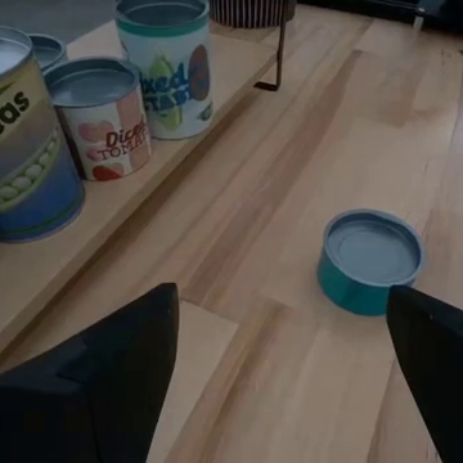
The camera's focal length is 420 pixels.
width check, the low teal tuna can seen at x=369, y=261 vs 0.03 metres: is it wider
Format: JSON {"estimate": true}
